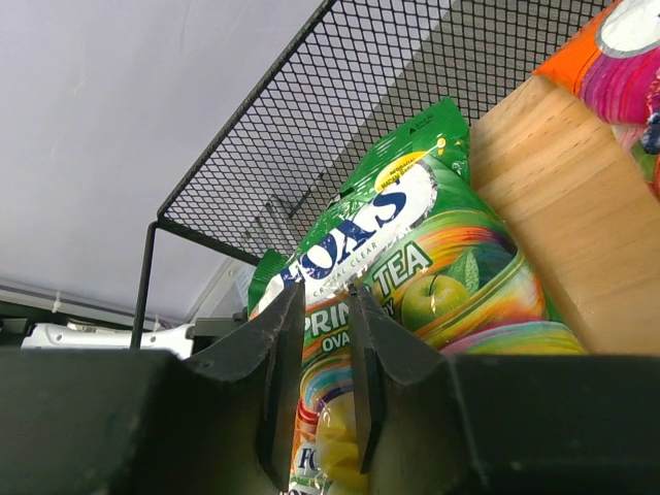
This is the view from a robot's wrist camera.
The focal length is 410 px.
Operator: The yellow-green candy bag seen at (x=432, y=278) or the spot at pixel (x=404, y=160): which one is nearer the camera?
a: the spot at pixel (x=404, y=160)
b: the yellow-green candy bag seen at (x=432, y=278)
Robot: b
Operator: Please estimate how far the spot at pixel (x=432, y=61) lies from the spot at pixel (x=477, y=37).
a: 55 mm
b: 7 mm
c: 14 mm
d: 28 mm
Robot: a
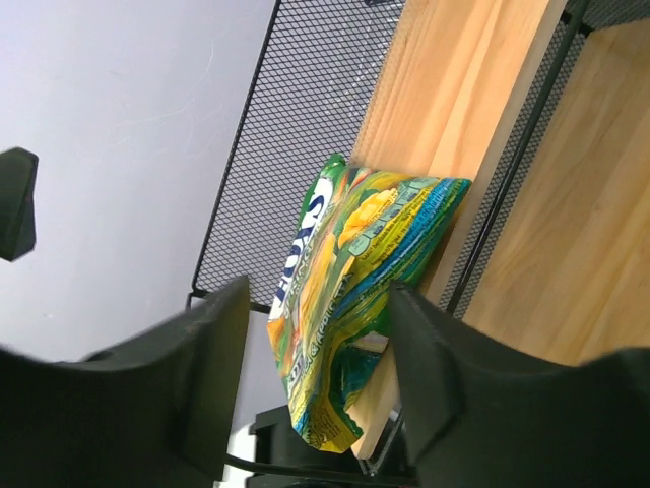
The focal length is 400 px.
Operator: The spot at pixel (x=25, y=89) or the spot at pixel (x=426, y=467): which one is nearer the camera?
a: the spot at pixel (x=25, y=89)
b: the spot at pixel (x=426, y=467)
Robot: b
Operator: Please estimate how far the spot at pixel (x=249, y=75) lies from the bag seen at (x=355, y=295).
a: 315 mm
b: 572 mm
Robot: b
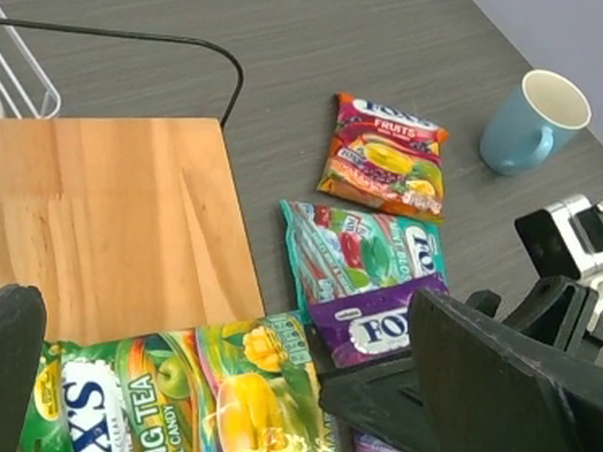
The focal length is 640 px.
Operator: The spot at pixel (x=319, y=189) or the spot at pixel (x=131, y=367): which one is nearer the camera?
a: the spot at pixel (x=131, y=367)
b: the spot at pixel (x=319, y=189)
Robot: a
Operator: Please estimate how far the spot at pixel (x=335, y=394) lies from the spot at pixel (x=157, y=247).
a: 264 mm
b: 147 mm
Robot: b
